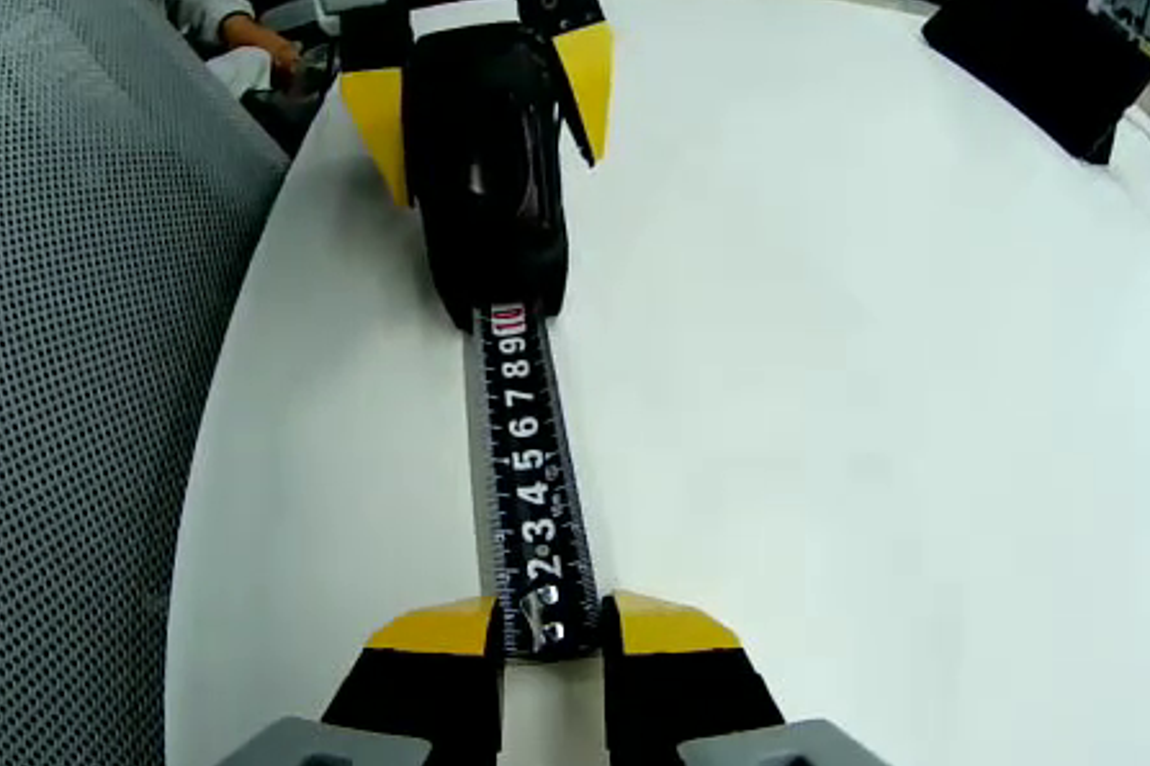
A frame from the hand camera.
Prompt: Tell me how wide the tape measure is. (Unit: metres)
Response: 0.023 m

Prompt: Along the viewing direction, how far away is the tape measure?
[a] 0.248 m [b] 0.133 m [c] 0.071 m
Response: [b]

